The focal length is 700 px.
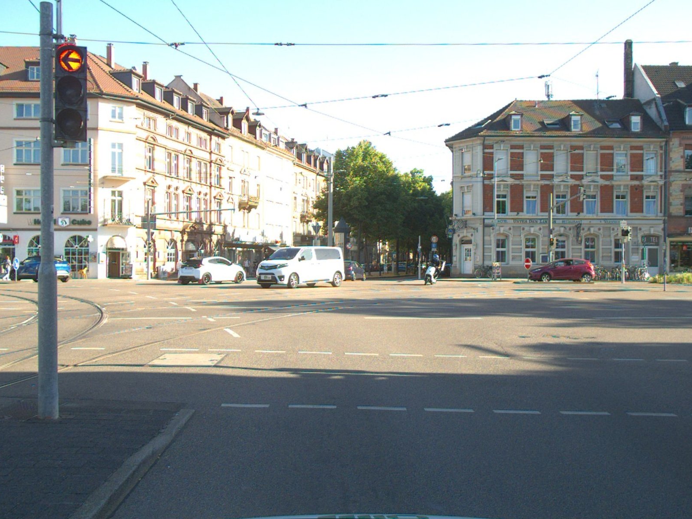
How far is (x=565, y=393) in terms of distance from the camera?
8.01m

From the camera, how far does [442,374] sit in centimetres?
901

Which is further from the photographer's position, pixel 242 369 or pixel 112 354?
pixel 112 354

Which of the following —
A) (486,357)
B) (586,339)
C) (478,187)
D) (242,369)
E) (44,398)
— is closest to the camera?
(44,398)

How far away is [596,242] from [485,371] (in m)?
52.7

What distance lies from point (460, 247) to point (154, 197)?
89.3 ft

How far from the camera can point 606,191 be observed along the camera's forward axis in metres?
58.4

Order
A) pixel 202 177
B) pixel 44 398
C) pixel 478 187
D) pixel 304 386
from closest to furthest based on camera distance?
pixel 44 398 → pixel 304 386 → pixel 478 187 → pixel 202 177

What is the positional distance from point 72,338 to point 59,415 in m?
6.41

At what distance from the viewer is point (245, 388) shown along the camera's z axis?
782 centimetres

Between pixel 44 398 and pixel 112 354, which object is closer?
pixel 44 398

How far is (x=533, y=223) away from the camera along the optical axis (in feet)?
191

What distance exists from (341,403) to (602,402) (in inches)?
111

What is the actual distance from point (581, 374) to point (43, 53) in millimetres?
7288

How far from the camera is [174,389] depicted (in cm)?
764

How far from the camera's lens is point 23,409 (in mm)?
6479

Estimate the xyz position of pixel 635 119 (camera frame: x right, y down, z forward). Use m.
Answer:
(24.24, -11.16, 58.67)

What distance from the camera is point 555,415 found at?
6977 millimetres

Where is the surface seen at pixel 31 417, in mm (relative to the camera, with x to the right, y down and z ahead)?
(-2765, 1324, 6112)

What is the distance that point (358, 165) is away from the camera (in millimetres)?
68257

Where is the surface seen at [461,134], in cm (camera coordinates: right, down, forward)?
(987, -1021, 5999)

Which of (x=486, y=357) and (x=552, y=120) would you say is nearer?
(x=486, y=357)

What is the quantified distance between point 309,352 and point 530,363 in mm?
3280
